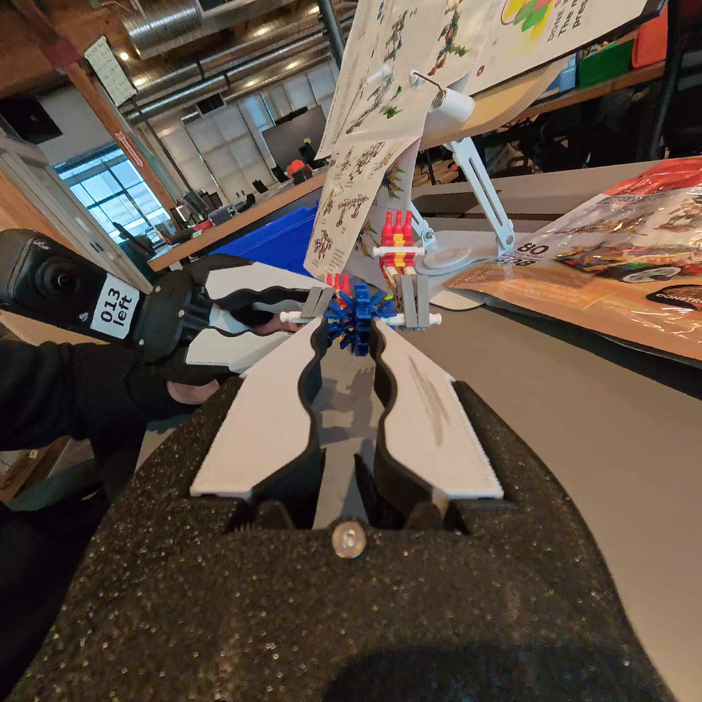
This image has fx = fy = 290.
Depth order question: does the white stand near 493,216 come after the counter near 532,399 going away from the camera? Answer yes or no.
Yes.

Which one is more in the foreground, the blue plastic bin near 273,239 or the blue snowflake-shaped connector near 355,317?
blue snowflake-shaped connector

How far is the instruction sheet near 364,125 from me, looking through this camera (centimeters)? No need to be exact. Digits only.
31

Estimate depth: the point at 50,584. In centimeters, please. No need to be exact. Digits only.
24

Which one's further back, the point at 508,462 or the point at 34,459?
point at 34,459

Guess how far the point at 663,599 is from the lens. In centimeters, please. No need to be exact. Digits only.
11

How far does the camera sit from the point at 105,457 (centimeters)? No need to be exact. Digits only.
36

Estimate the camera's range to the point at 581,71. In centimeters, please. No need to be exact. Digits only.
133

